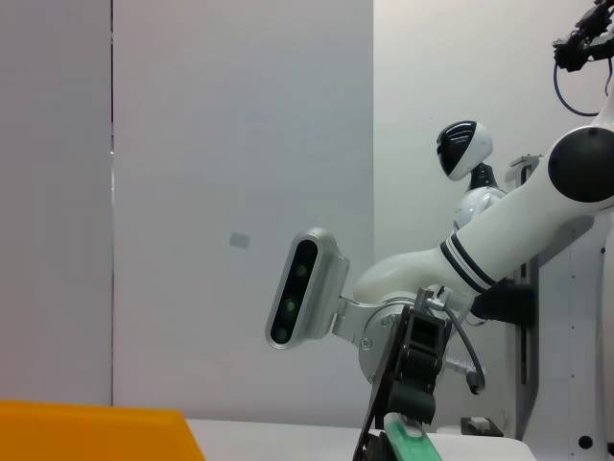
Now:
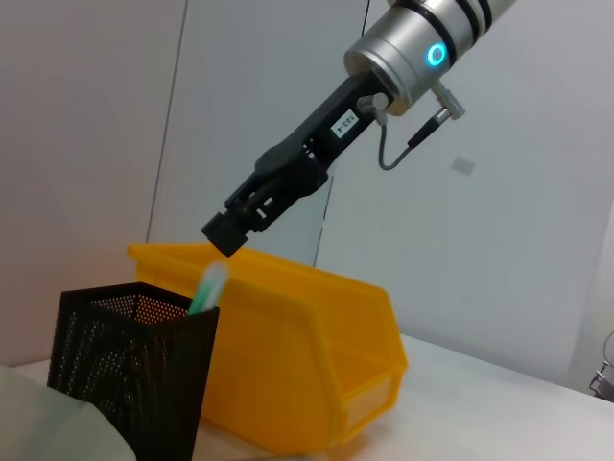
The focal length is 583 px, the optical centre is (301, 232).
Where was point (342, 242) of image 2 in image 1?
[137, 341]
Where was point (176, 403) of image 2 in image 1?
out of view
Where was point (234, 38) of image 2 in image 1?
out of view
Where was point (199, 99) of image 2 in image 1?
out of view
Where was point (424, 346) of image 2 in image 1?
[241, 428]
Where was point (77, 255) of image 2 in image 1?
out of view
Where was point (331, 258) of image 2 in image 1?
[129, 361]
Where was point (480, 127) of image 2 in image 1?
[247, 201]
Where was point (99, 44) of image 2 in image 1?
out of view
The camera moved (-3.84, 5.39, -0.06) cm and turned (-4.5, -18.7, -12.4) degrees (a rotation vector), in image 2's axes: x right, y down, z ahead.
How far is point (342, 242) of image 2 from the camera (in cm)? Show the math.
In image 1: (137, 341)
Lens distortion: small
Without the rotation = (137, 341) rotated by (4.5, 18.7, 12.4) degrees = (317, 275)
Disparity in y = 275 − 242 = 33 px
Pixels from centre = 275 − 232 = 43 px
Depth = (focal length × move down − pixels from centre × move ahead) / disparity = (583 × 5.39 − 43 × (-0.06)) / 33 = (3142.37 − (-2.58)) / 33 = 3144.95 / 33 = 95.3 cm
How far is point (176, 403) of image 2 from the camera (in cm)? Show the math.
In image 1: out of view, so can't triangulate
Estimated depth ≈ 36.9 cm
